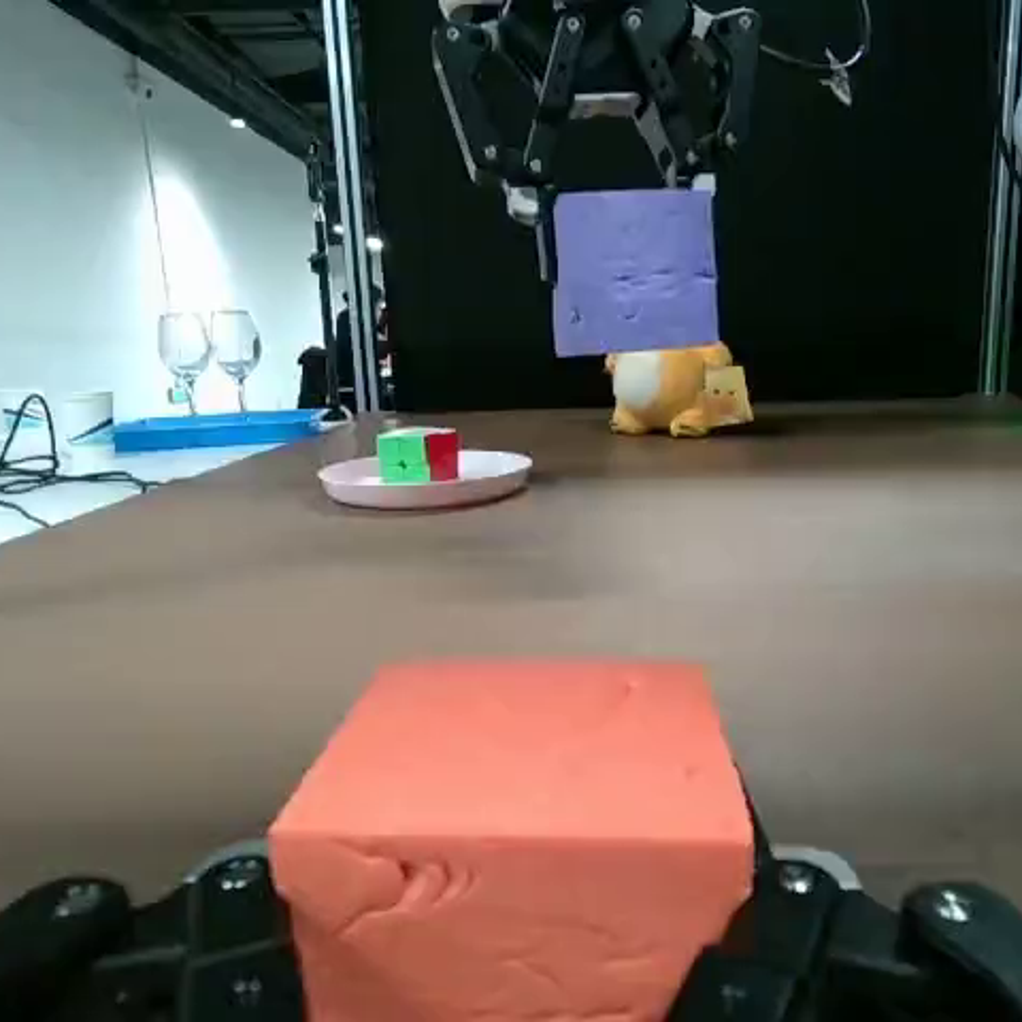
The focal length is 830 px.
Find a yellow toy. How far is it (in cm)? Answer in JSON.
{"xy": [684, 392], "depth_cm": 102.0}
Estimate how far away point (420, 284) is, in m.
1.496
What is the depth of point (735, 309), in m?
1.499
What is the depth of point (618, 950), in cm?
10.2
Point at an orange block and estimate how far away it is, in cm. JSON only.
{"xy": [514, 839], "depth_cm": 10.0}
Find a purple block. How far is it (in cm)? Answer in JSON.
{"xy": [637, 250], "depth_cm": 38.1}
